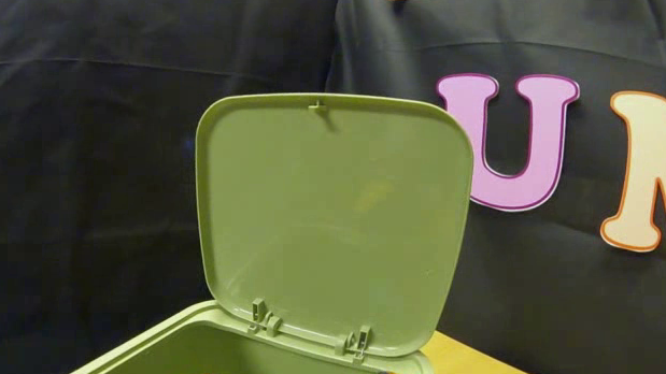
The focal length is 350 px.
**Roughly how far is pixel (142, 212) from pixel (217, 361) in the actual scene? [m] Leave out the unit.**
0.485

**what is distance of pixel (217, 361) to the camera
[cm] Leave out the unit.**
21.8

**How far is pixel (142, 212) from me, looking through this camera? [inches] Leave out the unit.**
23.7

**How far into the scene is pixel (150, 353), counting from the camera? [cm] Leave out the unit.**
16.8

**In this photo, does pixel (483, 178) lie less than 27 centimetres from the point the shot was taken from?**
No.

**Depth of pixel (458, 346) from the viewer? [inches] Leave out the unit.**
25.7

